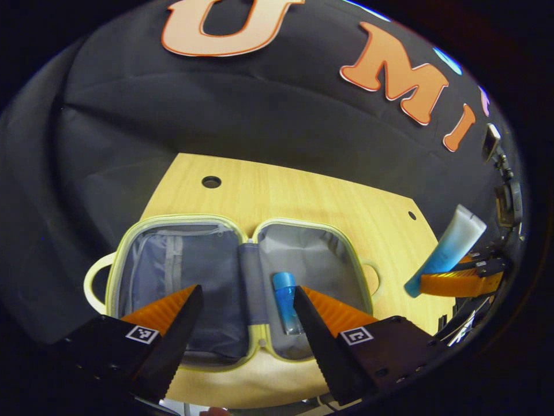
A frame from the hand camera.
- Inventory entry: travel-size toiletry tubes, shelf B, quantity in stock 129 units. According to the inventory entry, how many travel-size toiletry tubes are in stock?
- 129 units
- Which is closest to the camera between the surface at (340, 136) and the surface at (153, 233)?
- The surface at (153, 233).
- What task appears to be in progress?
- Grippers appear to be packing tube-shaped items into an open case.
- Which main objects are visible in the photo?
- Open case, tubes, table, grippers, wall letters
- Next, the distance between the blue bottle at pixel (287, 302) and the surface at (333, 114). I need it in m.
- 0.532 m.
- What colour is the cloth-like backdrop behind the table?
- Black
- how far away is the blue bottle at pixel (287, 302) from the camera in this shot
I need it in m.
- 0.292 m.
- What is the distance between the camera and the surface at (379, 136)? I need it in m.
- 0.517 m.
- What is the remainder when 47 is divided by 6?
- 5
